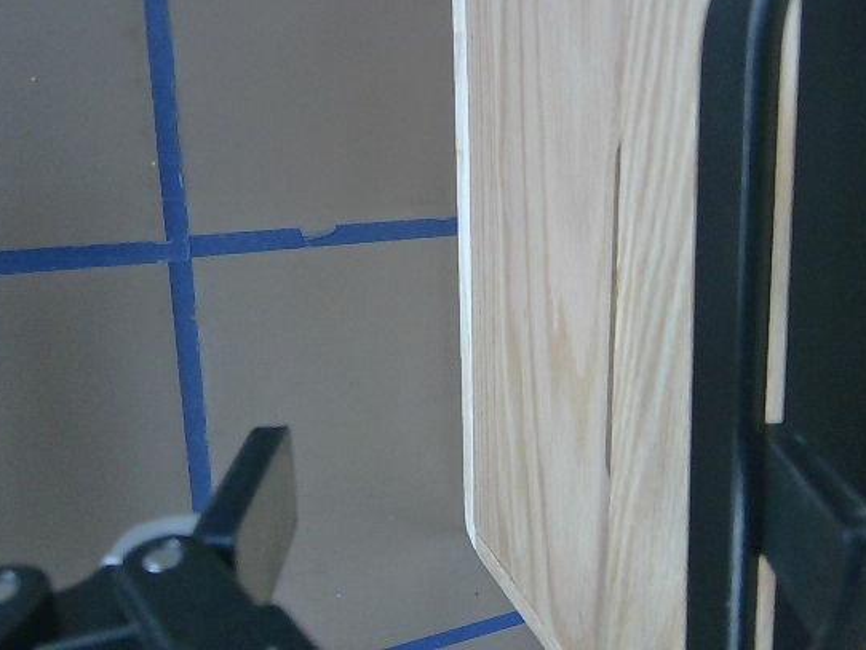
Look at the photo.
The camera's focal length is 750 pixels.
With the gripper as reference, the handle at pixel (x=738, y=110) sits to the right.
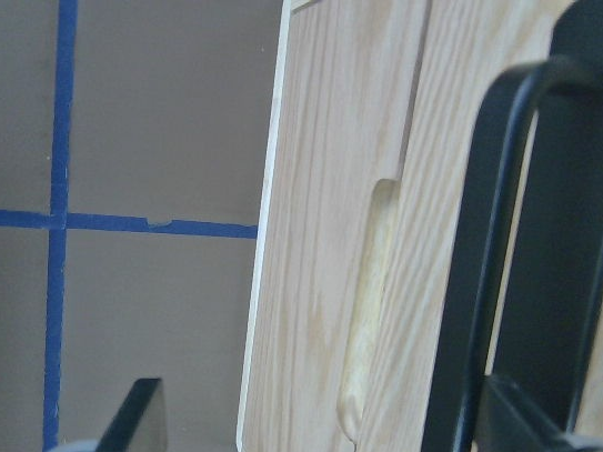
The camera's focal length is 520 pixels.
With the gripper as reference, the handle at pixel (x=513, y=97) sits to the right.
